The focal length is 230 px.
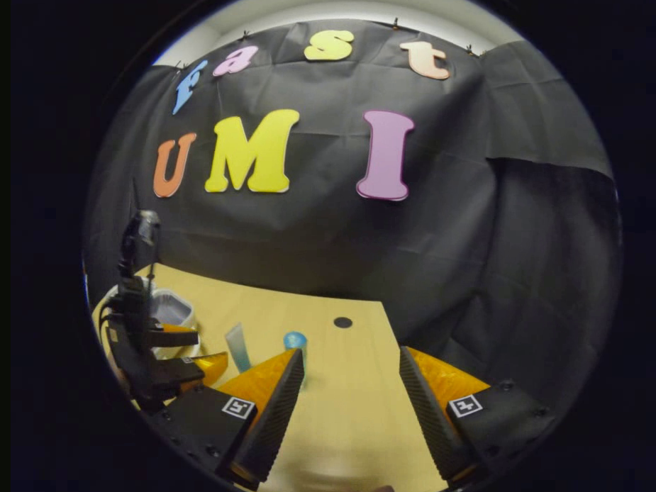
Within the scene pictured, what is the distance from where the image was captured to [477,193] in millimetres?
686

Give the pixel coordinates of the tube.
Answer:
(237,348)

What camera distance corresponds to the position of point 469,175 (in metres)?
0.676

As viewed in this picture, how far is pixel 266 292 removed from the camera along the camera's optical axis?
30.89 inches

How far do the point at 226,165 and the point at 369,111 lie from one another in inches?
20.42

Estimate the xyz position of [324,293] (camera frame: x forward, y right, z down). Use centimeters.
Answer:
(80.0, -1.3, 18.5)

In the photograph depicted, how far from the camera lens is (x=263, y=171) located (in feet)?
2.343

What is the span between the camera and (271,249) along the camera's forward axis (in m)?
0.773

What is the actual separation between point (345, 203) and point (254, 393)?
68.3 centimetres

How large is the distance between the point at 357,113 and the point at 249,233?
0.578m

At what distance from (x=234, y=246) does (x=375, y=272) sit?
504 mm

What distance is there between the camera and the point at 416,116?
2.085ft

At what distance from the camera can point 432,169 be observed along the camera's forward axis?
680 mm

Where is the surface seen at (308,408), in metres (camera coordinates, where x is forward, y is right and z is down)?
(0.326, -0.045, 0.334)

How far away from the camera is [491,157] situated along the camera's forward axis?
0.635 metres
